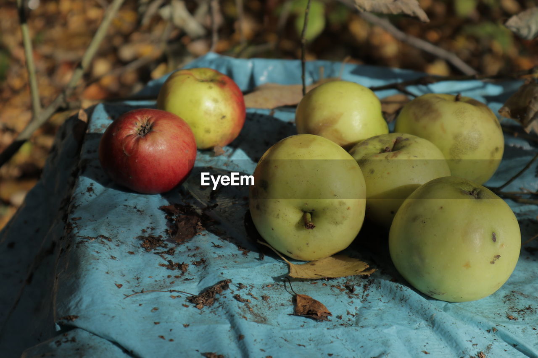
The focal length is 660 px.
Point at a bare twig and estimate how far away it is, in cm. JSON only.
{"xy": [419, 42], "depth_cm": 76.1}
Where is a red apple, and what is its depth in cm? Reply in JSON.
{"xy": [147, 151], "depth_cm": 43.2}
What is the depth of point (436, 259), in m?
0.373
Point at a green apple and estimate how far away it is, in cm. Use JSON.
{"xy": [454, 239], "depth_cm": 36.8}
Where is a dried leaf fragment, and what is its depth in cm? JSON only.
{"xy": [326, 266], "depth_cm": 40.4}
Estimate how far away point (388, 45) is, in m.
0.945
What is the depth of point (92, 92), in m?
0.902
